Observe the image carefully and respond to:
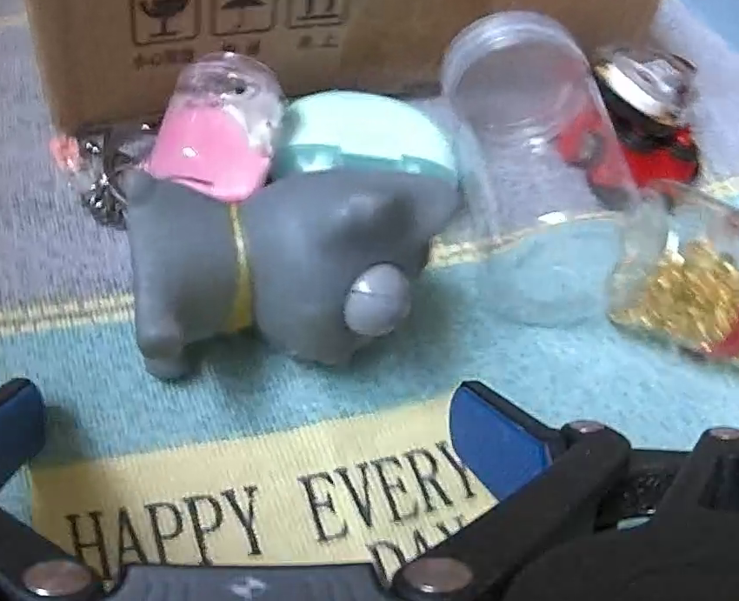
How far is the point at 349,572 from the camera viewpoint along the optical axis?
0.212ft

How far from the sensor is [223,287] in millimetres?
135

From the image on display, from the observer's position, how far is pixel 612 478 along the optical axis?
0.297 ft

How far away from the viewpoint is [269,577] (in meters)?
0.063

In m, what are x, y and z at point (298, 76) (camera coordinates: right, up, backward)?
(-0.022, 0.075, -0.207)

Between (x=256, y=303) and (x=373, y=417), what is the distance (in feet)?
0.150

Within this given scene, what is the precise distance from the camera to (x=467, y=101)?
8.21 inches

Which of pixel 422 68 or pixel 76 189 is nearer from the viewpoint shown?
pixel 76 189

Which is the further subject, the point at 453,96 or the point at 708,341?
the point at 453,96

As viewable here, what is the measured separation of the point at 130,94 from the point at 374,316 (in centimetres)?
11.2

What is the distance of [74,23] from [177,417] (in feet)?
0.368

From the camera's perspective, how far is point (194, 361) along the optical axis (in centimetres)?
16.0

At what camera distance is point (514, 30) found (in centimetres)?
19.3

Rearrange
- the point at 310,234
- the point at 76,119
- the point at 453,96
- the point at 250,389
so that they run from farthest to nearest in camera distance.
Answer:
the point at 453,96 → the point at 76,119 → the point at 250,389 → the point at 310,234

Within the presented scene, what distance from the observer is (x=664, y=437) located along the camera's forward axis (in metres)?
0.179

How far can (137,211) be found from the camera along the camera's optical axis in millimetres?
134

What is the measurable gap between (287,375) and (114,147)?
3.64 inches

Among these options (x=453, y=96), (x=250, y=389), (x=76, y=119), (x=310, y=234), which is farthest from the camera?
(x=453, y=96)

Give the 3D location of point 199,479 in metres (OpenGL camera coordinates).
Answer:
(-0.038, -0.043, -0.144)

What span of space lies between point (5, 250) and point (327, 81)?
12.0 cm

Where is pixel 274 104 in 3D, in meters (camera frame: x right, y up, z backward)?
(-0.026, 0.055, -0.175)

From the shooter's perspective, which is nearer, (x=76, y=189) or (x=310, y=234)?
(x=310, y=234)

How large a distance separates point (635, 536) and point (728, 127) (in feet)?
0.945
